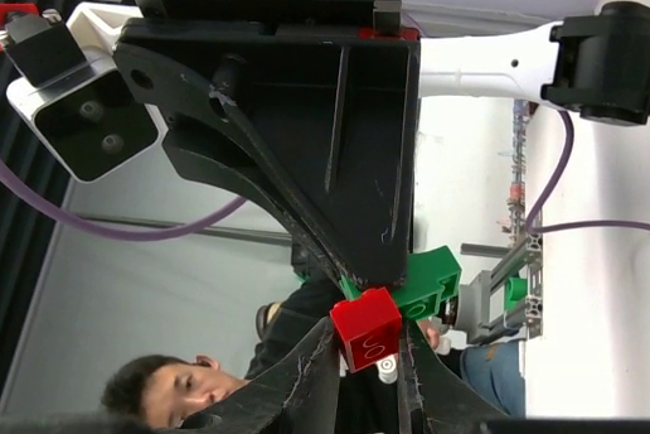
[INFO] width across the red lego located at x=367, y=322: 0.6 inches
